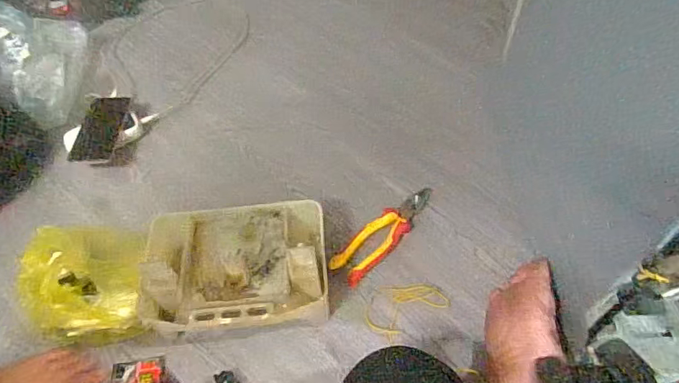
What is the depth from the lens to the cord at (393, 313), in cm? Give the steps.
Opposite edges: (370, 329), (435, 286)
Actual size across the view ≈ 10.8 cm
Size in pixels = √((435 − 370)² + (329 − 286)²) = 78 px
Focal length ≈ 470 px
Distance from the camera = focal length × actual size / size in pixels = 470 × 10.8 / 78 = 65.1 cm
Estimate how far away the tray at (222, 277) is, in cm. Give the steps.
Opposite edges: (140, 280), (326, 260)
Actual size across the view ≈ 25.7 cm
Size in pixels = √((326 − 140)² + (280 − 260)²) = 187 px
Distance from the camera = focal length × actual size / size in pixels = 470 × 25.7 / 187 = 64.6 cm
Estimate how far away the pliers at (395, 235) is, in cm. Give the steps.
Opposite edges: (336, 271), (427, 187)
Actual size across the view ≈ 18.3 cm
Size in pixels = √((427 − 336)² + (271 − 187)²) = 124 px
Distance from the camera = focal length × actual size / size in pixels = 470 × 18.3 / 124 = 69.4 cm
